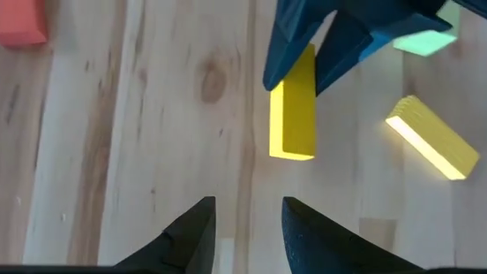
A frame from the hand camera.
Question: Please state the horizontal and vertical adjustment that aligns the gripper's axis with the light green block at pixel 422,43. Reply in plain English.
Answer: Depth aside, aligning with the light green block at pixel 422,43 needs a move of 5.7 inches right and 2.6 inches up.

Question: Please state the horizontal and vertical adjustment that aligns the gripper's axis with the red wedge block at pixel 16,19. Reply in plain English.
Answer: Depth aside, aligning with the red wedge block at pixel 16,19 needs a move of 5.6 inches left and 3.1 inches up.

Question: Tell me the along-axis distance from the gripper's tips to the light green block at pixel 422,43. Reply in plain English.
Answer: Ignoring sideways offset, the light green block at pixel 422,43 is ahead of the fingertips along the gripper's pointing direction by 5.9 inches.

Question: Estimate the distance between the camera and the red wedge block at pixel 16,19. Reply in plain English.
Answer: The camera sees the red wedge block at pixel 16,19 at a depth of 7.0 inches.

